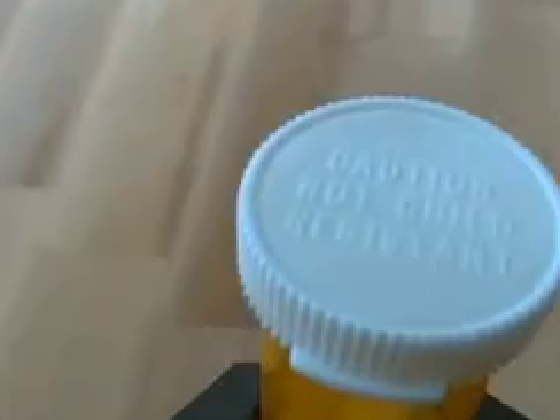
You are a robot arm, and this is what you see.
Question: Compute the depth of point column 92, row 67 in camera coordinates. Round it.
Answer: Approximately 28 centimeters.

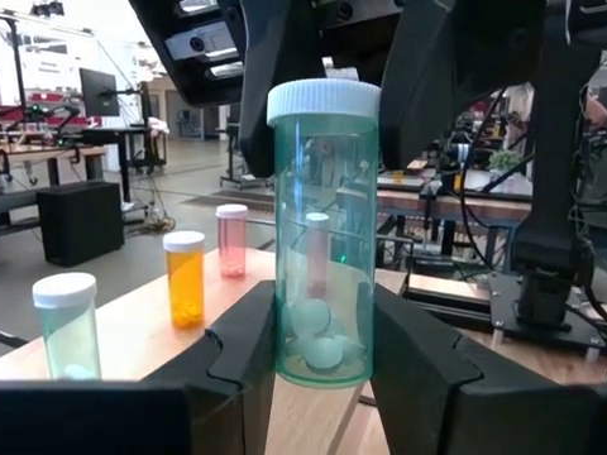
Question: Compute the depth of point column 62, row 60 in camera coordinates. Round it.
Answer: Approximately 446 centimeters.

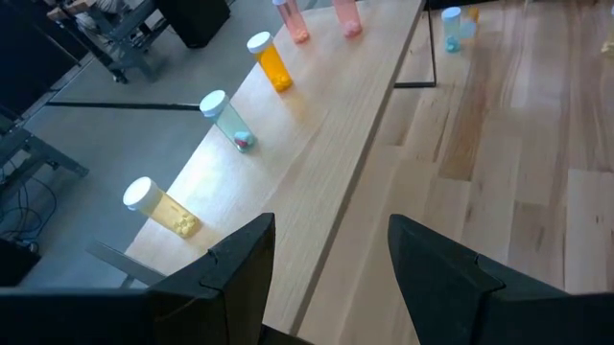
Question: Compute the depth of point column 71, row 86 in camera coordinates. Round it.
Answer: Approximately 414 centimeters.

